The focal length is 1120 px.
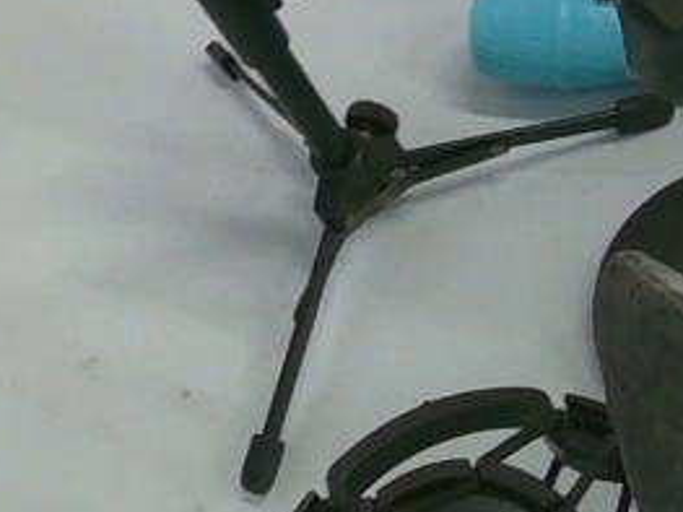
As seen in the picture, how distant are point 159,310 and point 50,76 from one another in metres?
0.16

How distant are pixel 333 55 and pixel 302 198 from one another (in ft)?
0.24

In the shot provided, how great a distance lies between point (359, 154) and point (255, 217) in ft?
0.25

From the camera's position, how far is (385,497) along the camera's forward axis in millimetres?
217

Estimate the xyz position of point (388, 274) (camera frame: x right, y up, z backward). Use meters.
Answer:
(0.018, -0.006, -0.451)

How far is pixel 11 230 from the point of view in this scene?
53.1 cm

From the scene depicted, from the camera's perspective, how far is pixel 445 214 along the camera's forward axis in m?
0.45

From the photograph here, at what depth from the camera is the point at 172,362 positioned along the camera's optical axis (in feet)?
1.53

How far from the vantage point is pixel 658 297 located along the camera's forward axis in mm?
129

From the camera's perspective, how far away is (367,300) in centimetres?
44.8

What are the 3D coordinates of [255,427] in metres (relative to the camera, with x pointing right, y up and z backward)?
(-0.034, -0.065, -0.441)

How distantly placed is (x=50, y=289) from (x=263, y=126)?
122mm

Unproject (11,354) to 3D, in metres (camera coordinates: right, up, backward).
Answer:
(-0.148, -0.043, -0.497)

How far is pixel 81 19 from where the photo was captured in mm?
580

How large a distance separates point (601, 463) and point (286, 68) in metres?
0.19

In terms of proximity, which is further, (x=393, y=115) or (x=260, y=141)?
(x=260, y=141)

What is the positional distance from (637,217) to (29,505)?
0.27 meters

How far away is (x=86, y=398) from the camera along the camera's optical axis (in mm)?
473

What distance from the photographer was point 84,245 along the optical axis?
51.1 centimetres
